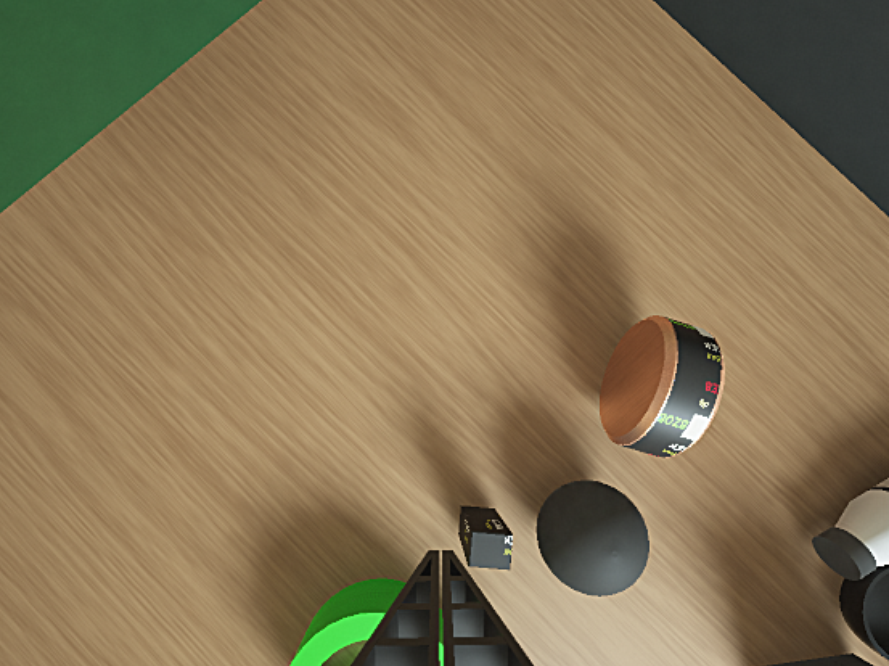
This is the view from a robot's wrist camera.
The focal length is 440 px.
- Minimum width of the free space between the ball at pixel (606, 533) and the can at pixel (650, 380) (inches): 1.0in
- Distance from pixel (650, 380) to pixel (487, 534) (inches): 5.0in
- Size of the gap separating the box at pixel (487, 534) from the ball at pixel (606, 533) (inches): 0.9in
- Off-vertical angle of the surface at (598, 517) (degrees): 55°
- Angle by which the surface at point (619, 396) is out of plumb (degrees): 0°
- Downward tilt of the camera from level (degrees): 81°
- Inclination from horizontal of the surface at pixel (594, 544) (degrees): 20°
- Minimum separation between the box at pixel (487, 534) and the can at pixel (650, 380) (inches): 3.4in
